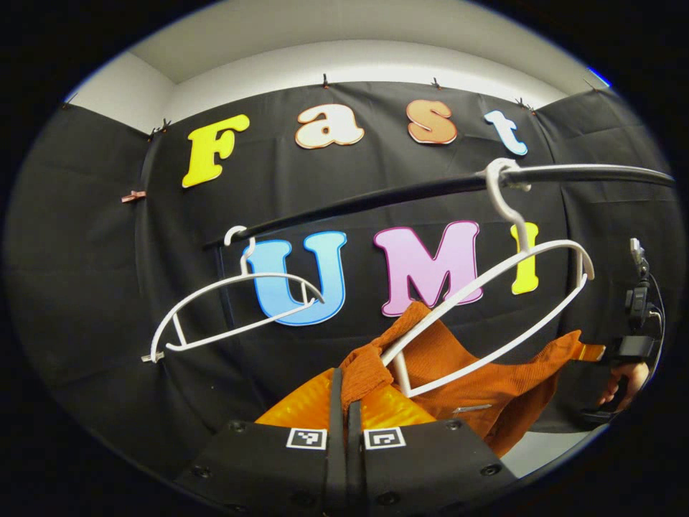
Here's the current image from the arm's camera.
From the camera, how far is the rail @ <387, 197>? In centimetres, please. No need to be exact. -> 22 cm or so.
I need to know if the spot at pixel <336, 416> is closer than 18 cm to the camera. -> yep
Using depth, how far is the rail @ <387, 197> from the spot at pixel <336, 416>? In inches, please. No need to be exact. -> Approximately 8 in.
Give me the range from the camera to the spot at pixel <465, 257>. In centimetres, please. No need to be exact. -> It's 72 cm away.
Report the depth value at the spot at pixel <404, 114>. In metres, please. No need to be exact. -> Approximately 0.72 m.
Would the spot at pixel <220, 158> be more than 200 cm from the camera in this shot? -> nope
